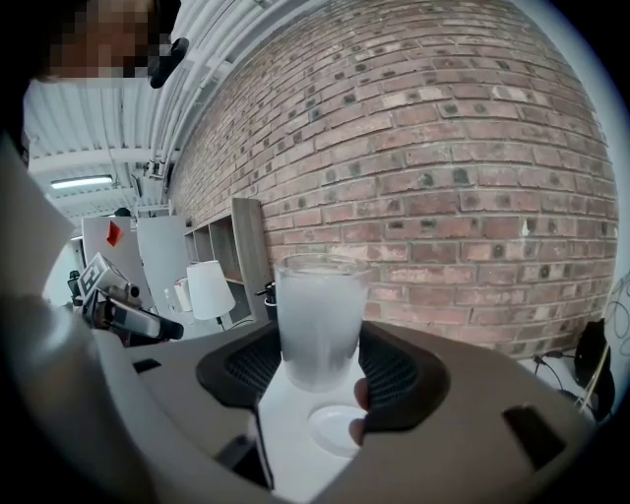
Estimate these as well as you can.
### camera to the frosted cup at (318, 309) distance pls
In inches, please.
2.5

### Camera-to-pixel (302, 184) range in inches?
18.7

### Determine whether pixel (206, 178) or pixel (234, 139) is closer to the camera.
pixel (234, 139)

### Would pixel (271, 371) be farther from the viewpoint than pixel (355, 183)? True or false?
false

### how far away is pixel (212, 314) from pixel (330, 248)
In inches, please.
17.5

